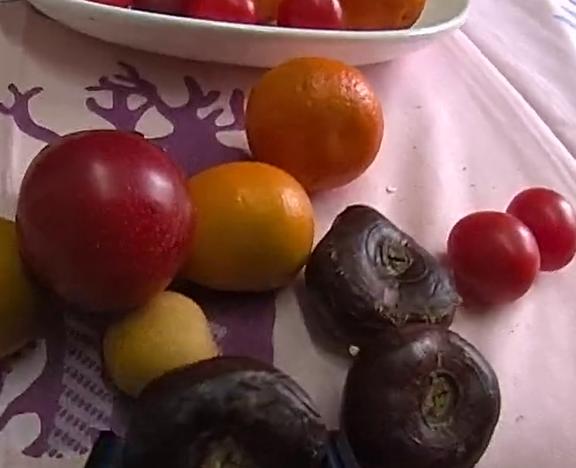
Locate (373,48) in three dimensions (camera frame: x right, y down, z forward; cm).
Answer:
(3.5, -7.5, 20.9)

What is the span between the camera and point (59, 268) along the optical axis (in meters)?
0.103

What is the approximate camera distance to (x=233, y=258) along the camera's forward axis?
0.137m

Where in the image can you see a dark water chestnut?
(228, 445)

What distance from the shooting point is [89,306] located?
11.2 cm

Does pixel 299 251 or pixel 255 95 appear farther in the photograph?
pixel 255 95

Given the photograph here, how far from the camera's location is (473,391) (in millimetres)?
120

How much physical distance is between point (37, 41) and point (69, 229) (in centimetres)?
17.1

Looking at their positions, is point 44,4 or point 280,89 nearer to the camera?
point 280,89

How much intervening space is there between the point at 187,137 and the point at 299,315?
0.268 feet

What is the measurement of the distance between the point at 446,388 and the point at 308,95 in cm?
9.3

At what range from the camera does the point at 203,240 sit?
0.443 ft

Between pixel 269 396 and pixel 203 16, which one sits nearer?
pixel 269 396

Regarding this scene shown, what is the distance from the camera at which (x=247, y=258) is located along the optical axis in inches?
5.44

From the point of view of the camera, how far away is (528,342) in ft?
0.540

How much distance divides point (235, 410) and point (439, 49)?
0.252 m

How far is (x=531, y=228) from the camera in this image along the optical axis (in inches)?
6.96

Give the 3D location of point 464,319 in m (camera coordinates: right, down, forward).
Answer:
(0.056, 0.026, 0.165)
